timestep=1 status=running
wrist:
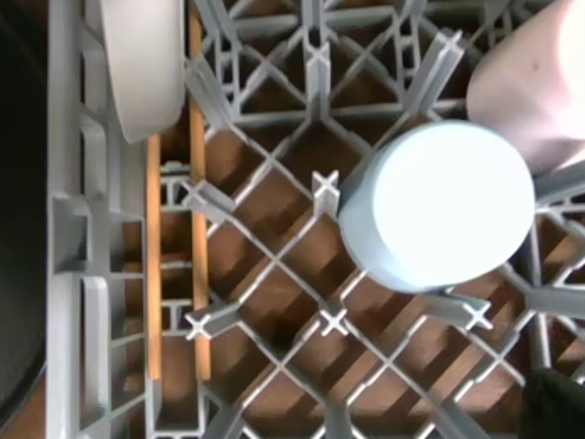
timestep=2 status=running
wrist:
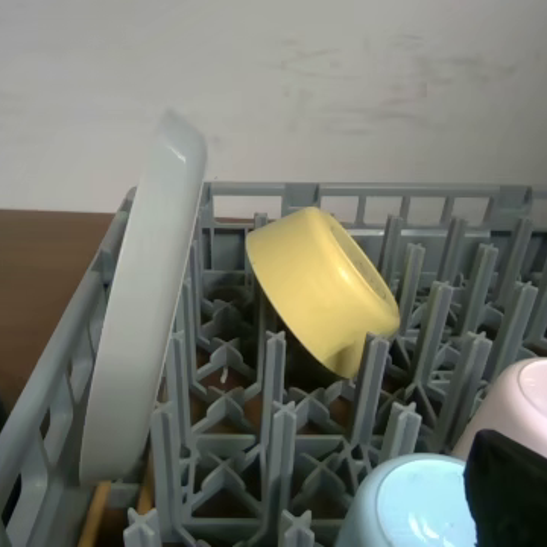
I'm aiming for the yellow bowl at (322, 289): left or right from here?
Right.
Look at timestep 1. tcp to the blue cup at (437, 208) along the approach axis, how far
Around 10.2 centimetres.
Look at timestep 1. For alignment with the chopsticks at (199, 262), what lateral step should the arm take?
Left by 3.1 centimetres.
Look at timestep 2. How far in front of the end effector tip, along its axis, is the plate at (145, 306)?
Around 7.6 centimetres.
